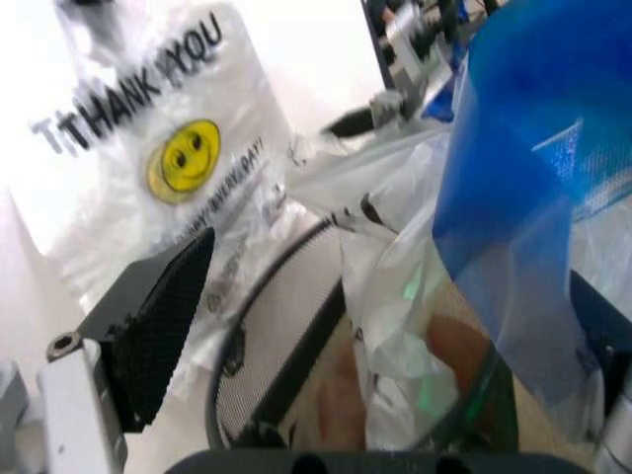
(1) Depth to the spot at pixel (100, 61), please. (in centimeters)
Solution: 35.4 centimeters
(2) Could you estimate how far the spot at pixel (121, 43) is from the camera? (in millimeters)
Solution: 379 millimeters
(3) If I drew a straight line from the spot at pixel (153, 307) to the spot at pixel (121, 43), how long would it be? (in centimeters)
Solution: 39.6 centimeters
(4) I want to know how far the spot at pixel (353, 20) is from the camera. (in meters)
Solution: 0.678 meters
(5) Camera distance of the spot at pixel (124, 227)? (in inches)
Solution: 13.7 inches
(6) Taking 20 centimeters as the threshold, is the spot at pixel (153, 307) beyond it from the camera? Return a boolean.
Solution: false
